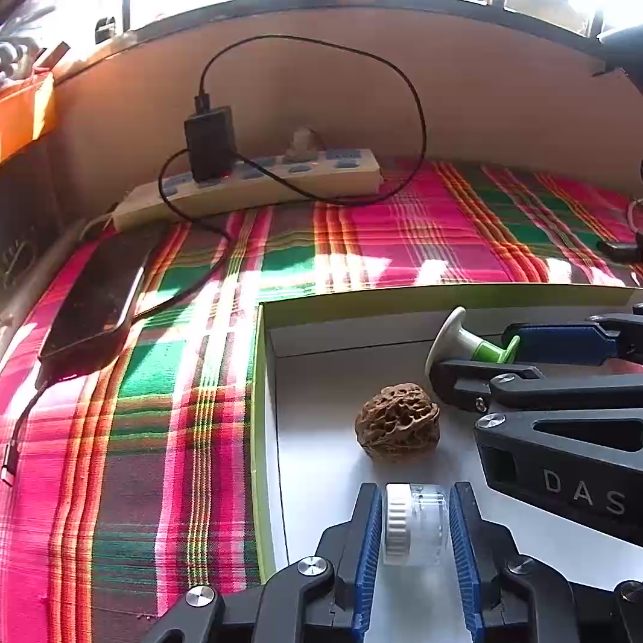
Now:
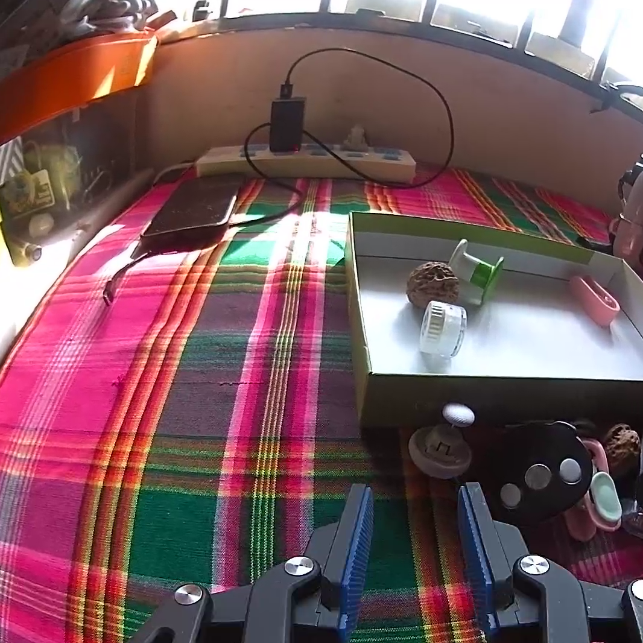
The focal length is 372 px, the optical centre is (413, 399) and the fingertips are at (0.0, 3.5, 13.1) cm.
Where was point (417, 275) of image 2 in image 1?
[367, 422]
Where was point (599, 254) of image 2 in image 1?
[635, 283]
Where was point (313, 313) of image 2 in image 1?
[231, 488]
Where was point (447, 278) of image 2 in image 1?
[418, 421]
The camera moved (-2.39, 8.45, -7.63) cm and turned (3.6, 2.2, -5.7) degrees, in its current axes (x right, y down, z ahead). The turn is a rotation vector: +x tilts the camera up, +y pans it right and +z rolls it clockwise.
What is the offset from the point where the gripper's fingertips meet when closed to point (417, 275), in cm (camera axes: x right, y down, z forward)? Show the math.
Same point in image 1: (367, 422)
Lens distortion: small
Without the rotation = (367, 422) rotated by (-3.6, -2.2, 5.7) degrees = (349, 440)
Parallax in y = 440 - 275 = 165 px
Pixels from centre = 440 - 399 = 41 px
Depth = (focal length * move down - pixels from centre * move ahead) / parallax = (372 * 8.45 - 41 * (-7.63)) / 165 = (3143.4 - (-312.83)) / 165 = 3456.23 / 165 = 20.9 cm
Right of the camera ≈ 0.2 cm
Down from the camera ≈ -7.3 cm
From the fingertips = (right, down, depth) - fingertips = (0.2, -7.3, 20.9) - (0.0, 3.5, 13.1) = (0.2, -10.8, 7.8) cm
Between the fingers? no
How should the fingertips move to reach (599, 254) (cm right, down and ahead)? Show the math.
Same point in image 1: (635, 283)
Lens distortion: too large to triangulate
Depth ≈ 27.3 cm
Right of the camera ≈ 15.9 cm
Down from the camera ≈ -12.4 cm
From the fingertips = (right, down, depth) - fingertips = (15.9, -12.4, 27.3) - (0.0, 3.5, 13.1) = (15.9, -15.9, 14.2) cm
Between the fingers? no
